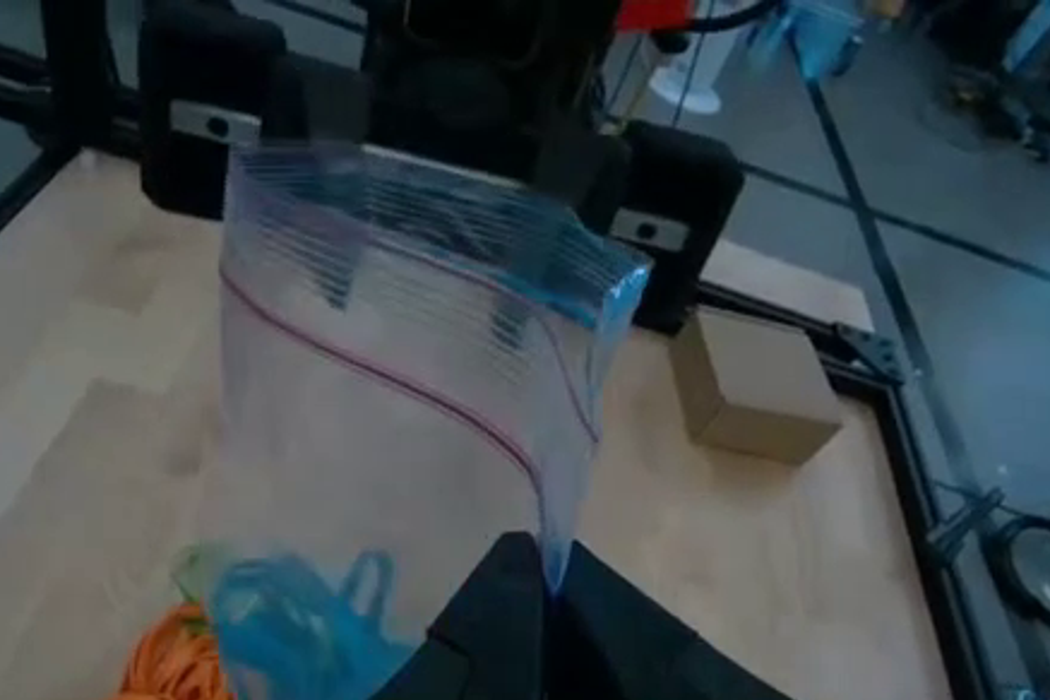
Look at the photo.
is the small tan box at (755, 395) thinner than 200 millimetres across
A) No
B) Yes
B
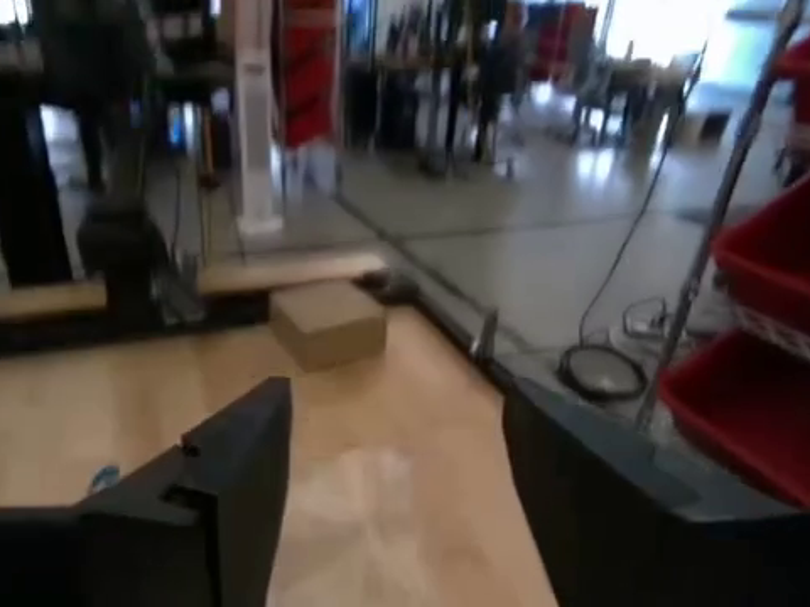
is the small cardboard box at (326, 319) thinner than 71 millimetres across
A) Yes
B) No
B
